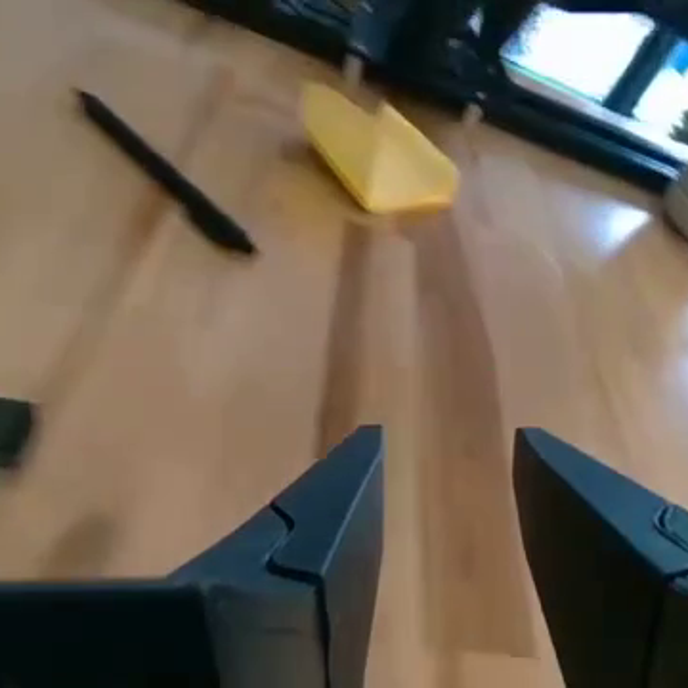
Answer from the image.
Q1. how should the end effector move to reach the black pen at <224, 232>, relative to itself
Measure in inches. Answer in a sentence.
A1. The three-part move needed to put the fingertips on the black pen at <224, 232> is 3.8 inches to the left, 0.0 inches up and 8.0 inches forward.

